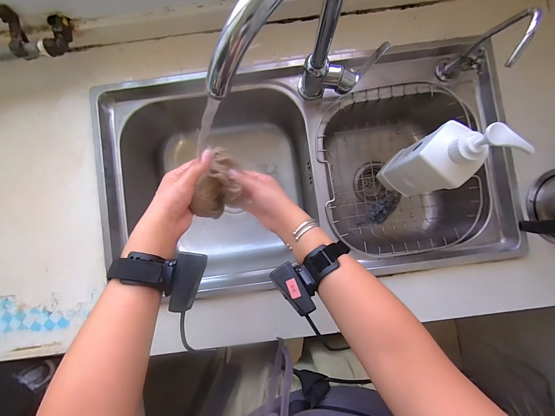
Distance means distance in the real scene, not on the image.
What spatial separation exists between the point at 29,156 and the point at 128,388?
0.480 m

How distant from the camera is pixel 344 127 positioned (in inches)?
23.25

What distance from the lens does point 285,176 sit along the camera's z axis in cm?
66.0

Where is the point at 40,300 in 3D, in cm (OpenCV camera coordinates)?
(-43.2, 16.9, 48.1)

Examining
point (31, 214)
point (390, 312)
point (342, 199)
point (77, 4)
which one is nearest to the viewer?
point (390, 312)

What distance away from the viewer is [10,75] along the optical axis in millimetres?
489

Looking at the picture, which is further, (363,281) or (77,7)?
(77,7)

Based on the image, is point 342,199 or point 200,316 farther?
point 342,199

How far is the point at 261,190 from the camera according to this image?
1.284 ft

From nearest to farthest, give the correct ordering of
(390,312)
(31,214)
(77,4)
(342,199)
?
(390,312) → (77,4) → (31,214) → (342,199)

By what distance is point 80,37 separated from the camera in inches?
18.47

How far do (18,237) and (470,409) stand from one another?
69.5cm

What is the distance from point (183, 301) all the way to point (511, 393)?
1188 millimetres

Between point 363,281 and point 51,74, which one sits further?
point 51,74

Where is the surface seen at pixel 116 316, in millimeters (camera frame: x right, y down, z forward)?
(-167, 113, 275)

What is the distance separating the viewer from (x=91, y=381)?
242mm

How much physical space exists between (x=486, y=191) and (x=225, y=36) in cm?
53.6

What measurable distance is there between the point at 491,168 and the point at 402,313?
0.382 meters

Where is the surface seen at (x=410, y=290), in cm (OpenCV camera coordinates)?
(23.8, 14.7, 47.1)

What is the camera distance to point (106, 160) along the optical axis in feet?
1.608

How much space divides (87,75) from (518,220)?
0.839 metres

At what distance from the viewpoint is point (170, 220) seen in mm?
336

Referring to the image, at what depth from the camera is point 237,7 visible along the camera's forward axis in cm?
19.8
